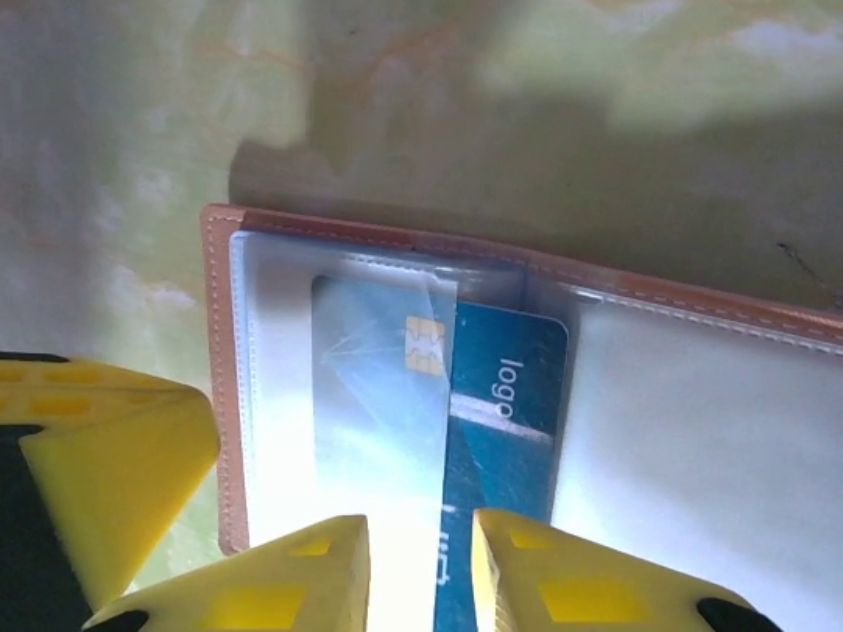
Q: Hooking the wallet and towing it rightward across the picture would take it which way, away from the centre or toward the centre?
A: Away from the centre
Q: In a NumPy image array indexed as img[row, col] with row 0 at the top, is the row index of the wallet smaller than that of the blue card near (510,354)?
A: No
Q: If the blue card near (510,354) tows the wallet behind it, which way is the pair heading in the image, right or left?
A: Left
